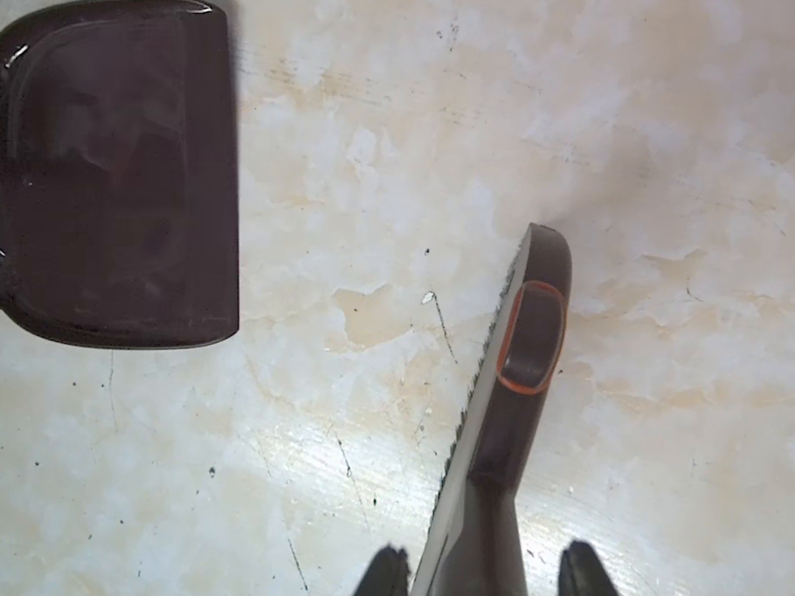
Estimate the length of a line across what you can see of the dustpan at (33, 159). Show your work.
True span ≈ 16.4 cm
Edges: (29, 14), (39, 335)
Span in pixels = √((39 - 29)² + (335 - 14)²) = 321 px
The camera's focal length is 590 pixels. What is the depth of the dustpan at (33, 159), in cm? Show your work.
Distance from the camera = focal length · true span / span in pixels = 590 · 16.4 / 321 = 30.1 cm
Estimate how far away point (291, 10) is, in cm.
30.3
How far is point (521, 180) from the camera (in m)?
0.282
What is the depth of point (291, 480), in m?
0.300
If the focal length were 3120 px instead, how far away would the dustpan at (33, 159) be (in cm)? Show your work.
Distance from the camera = focal length · true span / span in pixels = 3120 · 16.4 / 321 = 159.4 cm
